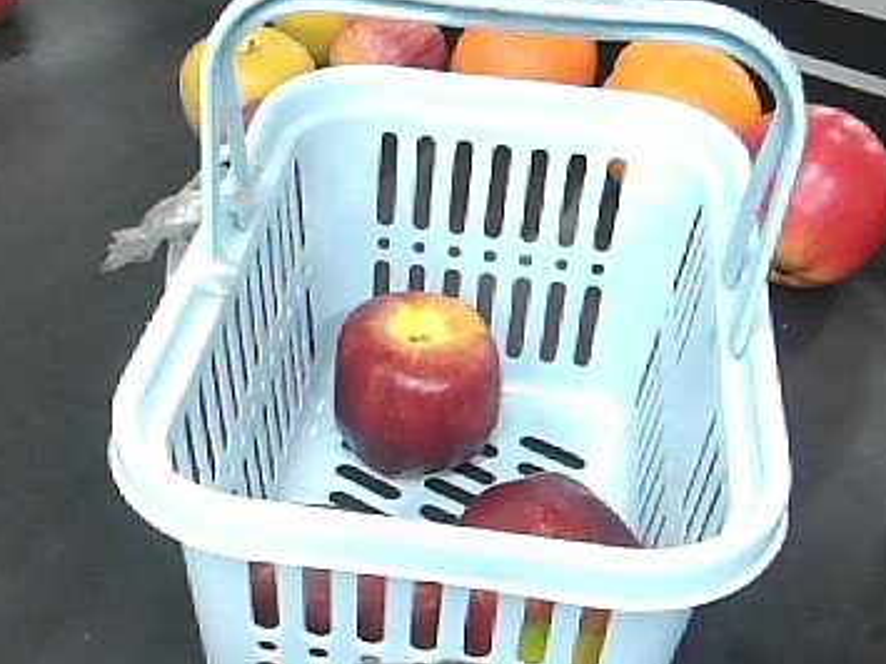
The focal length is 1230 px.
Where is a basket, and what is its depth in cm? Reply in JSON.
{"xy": [370, 183], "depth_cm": 52.4}
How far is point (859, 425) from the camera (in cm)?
60.9
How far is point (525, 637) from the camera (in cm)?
36.3
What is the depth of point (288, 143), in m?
0.485
